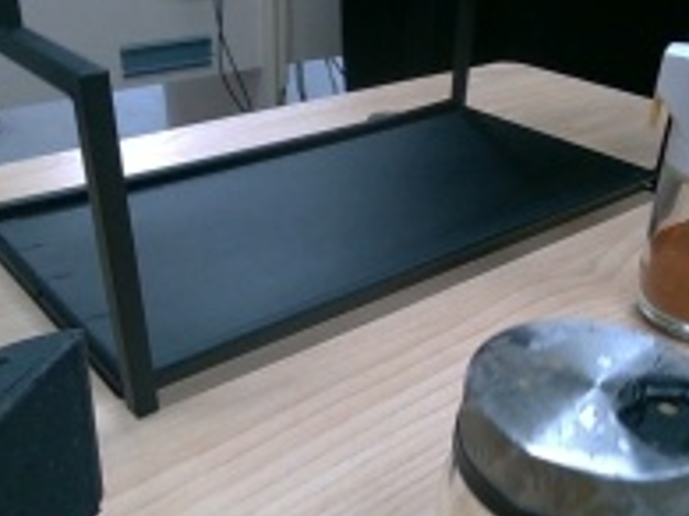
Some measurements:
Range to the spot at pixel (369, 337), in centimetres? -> 37 centimetres
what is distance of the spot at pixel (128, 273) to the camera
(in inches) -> 11 inches
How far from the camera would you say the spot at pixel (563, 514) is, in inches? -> 6 inches
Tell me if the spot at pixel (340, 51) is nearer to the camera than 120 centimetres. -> No
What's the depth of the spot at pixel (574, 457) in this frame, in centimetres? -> 14 centimetres
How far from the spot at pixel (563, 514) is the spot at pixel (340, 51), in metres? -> 1.99 metres
